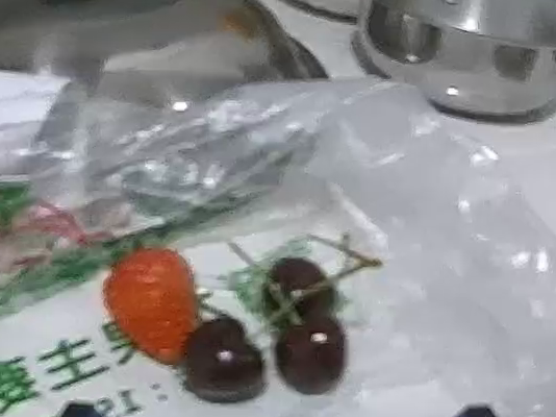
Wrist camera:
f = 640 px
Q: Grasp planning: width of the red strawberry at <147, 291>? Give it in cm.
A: 3.6 cm
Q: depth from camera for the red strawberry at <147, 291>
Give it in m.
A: 0.219 m
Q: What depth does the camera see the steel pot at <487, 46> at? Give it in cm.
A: 34.9 cm
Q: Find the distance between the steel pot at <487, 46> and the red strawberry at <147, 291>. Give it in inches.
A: 10.0 in
